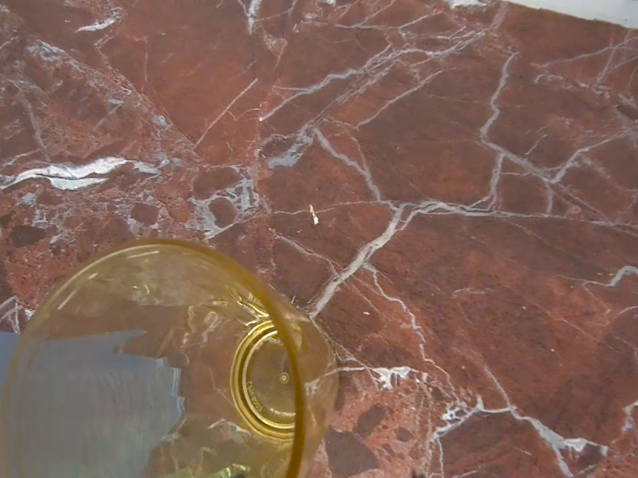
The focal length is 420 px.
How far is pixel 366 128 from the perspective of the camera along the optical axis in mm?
261

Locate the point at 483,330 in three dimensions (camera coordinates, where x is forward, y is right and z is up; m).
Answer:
(0.221, 0.088, -0.046)

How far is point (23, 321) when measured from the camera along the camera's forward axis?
10.94 inches

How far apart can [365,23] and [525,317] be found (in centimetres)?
19.6

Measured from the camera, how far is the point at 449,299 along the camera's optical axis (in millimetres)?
228

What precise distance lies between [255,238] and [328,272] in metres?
0.050

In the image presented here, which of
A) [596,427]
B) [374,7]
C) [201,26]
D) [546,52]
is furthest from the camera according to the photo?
[201,26]

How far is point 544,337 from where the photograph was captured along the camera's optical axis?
0.215m

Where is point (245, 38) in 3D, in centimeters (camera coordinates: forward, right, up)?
(29.4, -5.0, 12.8)

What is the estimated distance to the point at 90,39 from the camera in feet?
1.054

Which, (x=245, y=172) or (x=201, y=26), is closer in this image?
(x=245, y=172)

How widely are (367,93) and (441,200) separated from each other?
80mm

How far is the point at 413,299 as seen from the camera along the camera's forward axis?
0.232 m

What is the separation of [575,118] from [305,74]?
0.163 m

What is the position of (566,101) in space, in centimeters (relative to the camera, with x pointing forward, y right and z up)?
(24.1, 14.2, 7.3)

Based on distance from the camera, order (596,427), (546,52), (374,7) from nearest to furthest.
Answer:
(596,427), (546,52), (374,7)

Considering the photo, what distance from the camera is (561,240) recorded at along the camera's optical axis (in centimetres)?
22.4

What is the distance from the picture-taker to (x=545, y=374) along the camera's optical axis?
0.691 feet

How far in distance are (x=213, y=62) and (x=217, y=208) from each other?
3.89 inches

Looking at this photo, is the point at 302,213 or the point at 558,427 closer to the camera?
the point at 558,427

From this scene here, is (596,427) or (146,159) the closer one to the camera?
(596,427)

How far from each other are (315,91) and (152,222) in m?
0.132

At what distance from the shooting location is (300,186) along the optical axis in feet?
0.856
